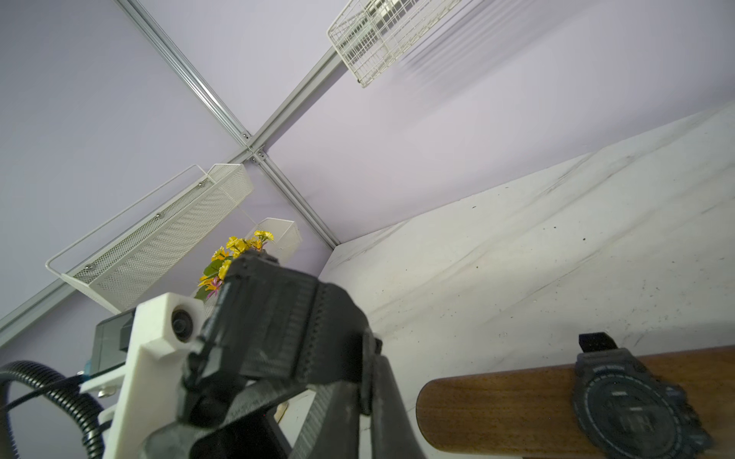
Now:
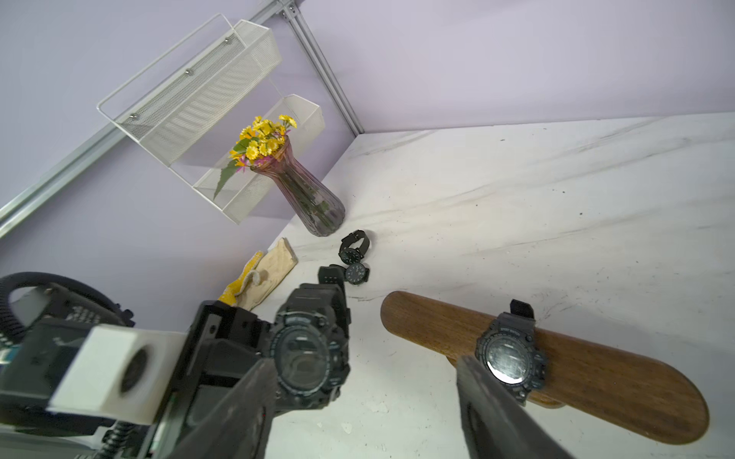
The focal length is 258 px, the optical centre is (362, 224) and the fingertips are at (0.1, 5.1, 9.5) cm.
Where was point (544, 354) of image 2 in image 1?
[674, 386]
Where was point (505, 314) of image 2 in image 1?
[583, 354]
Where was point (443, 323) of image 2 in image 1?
[509, 403]
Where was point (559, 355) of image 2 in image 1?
[691, 382]
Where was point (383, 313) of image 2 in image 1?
[422, 421]
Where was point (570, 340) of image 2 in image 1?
[691, 354]
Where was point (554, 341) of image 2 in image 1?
[670, 365]
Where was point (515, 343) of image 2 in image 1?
[626, 384]
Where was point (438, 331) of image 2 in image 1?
[508, 417]
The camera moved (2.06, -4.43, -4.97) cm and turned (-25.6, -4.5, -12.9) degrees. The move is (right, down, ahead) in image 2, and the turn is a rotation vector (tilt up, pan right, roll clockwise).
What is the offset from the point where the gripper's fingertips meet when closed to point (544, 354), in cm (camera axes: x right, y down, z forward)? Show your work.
Match in image 1: (674, 386)
Lens distortion: small
With the camera's turn undone = (674, 386) rotated by (25.6, 4.5, 12.9) degrees = (628, 317)
Shift in x = 628 - 544 = 84 px
Pixels from centre = 628 - 362 = 266 px
Depth = (focal length * move right - pixels from centre * move ahead) / shift = (258 * 2.06 - 266 * (-4.97)) / 84 = (531.48 - (-1322.02)) / 84 = 1853.5 / 84 = 22.1 cm
Right of the camera ~ 15.6 cm
Down from the camera ~ 10.4 cm
From the fingertips = (right, down, depth) - fingertips = (15.6, 10.4, 22.1) - (0.1, 5.1, 9.5) = (15.5, 5.3, 12.6) cm
Between the fingers? no
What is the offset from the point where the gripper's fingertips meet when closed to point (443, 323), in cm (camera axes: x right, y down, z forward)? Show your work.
Match in image 1: (509, 403)
Lens distortion: small, but non-square pixels can throw off triangulation
Depth by eye ~ 27.3 cm
Right of the camera ~ 8.5 cm
Down from the camera ~ 9.8 cm
From the fingertips = (right, down, depth) - fingertips = (8.5, 9.8, 27.3) - (0.1, 5.1, 9.5) = (8.4, 4.7, 17.8) cm
Between the fingers? no
